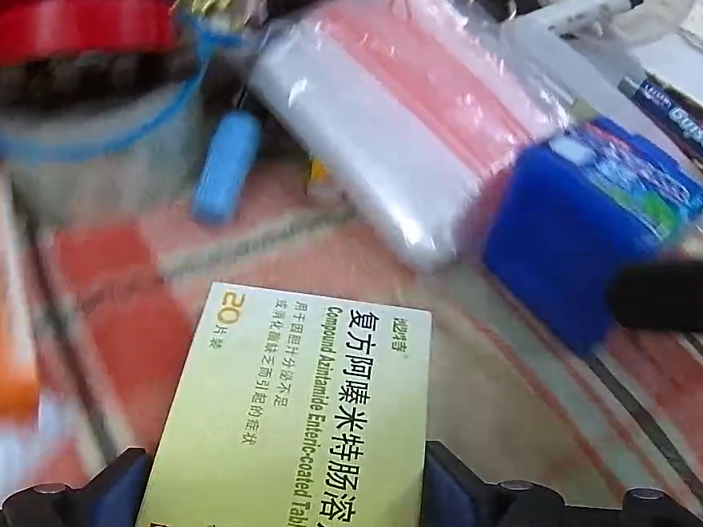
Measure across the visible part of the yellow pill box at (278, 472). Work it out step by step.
Actual size ~ 6.3 cm
Edge pixels: (155, 459), (421, 489)
Size in pixels = sqrt((421 - 155)**2 + (489 - 459)**2) = 268 px
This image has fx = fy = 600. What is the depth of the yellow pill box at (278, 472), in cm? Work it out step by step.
Distance = focal length * actual size / size in pixels = 600 * 6.3 / 268 = 14.1 cm
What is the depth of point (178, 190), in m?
0.230
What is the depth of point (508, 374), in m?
0.179
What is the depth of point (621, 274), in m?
0.130
